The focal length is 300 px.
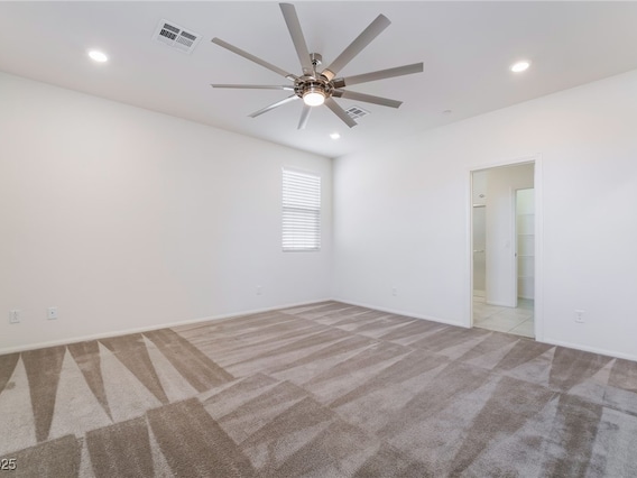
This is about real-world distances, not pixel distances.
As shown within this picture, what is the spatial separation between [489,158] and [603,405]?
297 cm

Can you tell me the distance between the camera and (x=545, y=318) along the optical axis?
3.61 m

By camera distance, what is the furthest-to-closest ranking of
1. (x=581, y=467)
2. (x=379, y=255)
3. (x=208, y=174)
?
(x=379, y=255)
(x=208, y=174)
(x=581, y=467)

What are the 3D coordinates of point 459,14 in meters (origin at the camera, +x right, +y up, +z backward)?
(1.07, 1.72, -2.31)

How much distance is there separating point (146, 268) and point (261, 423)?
2.90 metres

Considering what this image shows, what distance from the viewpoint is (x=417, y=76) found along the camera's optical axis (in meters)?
3.13

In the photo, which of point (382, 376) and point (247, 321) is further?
point (247, 321)

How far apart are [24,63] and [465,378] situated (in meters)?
5.14

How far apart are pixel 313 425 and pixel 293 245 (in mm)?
3926

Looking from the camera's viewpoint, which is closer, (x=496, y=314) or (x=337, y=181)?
(x=496, y=314)

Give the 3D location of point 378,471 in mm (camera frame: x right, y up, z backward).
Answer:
(305, -1190, -1538)

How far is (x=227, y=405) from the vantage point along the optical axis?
2.13 metres

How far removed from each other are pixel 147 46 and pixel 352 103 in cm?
224

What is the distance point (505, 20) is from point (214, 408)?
366 cm

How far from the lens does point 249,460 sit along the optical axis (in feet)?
5.22

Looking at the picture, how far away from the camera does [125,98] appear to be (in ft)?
12.0

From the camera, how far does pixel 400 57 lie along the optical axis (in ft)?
9.31

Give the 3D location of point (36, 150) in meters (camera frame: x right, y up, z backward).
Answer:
(-3.13, 0.97, -3.24)

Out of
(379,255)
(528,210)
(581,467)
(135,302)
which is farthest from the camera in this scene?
(528,210)

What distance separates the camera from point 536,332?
12.0ft

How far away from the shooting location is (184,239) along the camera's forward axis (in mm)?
4291

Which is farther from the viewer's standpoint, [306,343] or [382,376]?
[306,343]

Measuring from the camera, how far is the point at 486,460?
164cm
